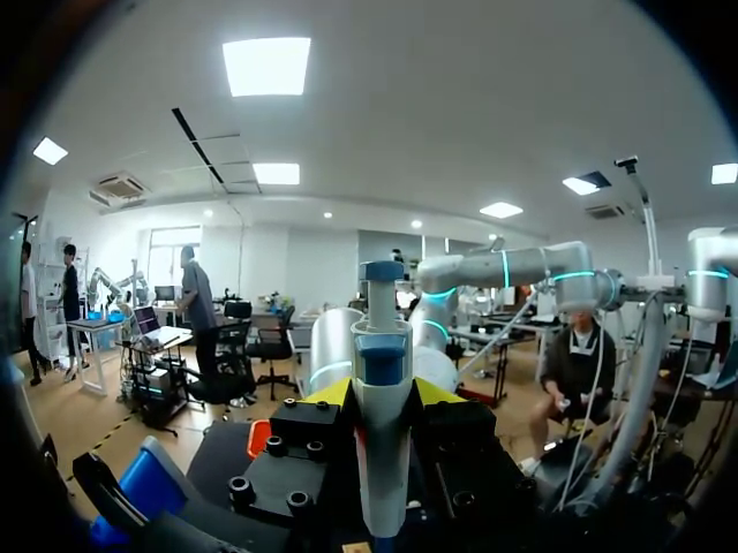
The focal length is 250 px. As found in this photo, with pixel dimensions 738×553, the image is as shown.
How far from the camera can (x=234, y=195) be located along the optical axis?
10.229 feet

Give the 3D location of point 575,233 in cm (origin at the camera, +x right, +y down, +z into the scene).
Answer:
(490.0, -138.5, 459.5)

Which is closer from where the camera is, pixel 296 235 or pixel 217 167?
pixel 217 167

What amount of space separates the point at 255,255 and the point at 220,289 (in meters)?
1.059

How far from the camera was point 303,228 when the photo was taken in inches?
199.28

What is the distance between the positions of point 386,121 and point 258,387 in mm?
3092

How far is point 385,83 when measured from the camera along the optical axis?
52.17 inches

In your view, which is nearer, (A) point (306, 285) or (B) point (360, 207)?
(B) point (360, 207)

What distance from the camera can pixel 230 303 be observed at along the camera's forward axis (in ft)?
7.169

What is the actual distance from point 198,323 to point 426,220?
13.909 ft

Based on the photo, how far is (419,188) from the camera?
3409 mm

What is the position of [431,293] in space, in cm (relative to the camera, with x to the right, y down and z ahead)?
(13.8, 1.3, 65.2)

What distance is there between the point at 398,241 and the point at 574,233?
4625 mm

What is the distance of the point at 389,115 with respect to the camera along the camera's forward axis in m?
1.742

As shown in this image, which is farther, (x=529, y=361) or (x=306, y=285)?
(x=306, y=285)

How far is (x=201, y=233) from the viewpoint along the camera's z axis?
422.8 cm

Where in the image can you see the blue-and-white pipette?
(382, 426)

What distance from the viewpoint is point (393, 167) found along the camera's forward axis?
109.32 inches
